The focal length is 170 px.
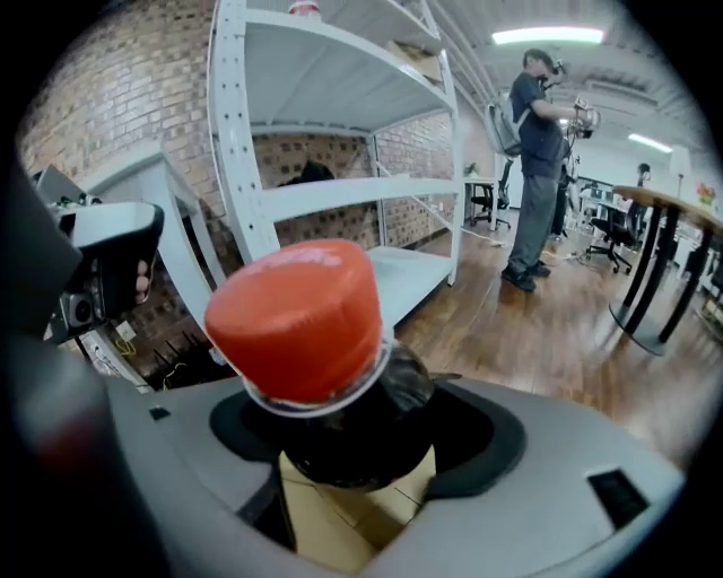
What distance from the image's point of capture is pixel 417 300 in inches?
28.45

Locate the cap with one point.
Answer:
(297, 316)

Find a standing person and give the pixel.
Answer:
[536,148]

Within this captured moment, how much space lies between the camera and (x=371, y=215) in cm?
121.6

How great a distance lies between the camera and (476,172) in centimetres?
217.8

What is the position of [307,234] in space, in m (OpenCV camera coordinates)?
(-0.317, -0.294, 0.946)

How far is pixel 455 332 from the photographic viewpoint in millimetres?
712

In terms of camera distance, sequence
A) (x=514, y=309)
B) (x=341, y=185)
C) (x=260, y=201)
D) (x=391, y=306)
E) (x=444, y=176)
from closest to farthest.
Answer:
(x=260, y=201) < (x=341, y=185) < (x=391, y=306) < (x=514, y=309) < (x=444, y=176)

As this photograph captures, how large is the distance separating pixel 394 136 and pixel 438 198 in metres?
1.02

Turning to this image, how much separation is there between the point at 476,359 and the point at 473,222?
3043 millimetres

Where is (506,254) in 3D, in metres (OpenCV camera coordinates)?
(1.469, -0.305, 1.413)

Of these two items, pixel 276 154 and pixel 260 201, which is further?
pixel 276 154

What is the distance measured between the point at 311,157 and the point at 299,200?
2.618 ft

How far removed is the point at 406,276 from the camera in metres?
0.85

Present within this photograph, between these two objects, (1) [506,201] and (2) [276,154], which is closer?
(2) [276,154]

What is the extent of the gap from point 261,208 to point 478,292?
1.15 meters

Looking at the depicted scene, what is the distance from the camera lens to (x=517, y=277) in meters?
0.93

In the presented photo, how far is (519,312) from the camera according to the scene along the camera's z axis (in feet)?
2.42

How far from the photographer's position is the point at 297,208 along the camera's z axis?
28.2 cm
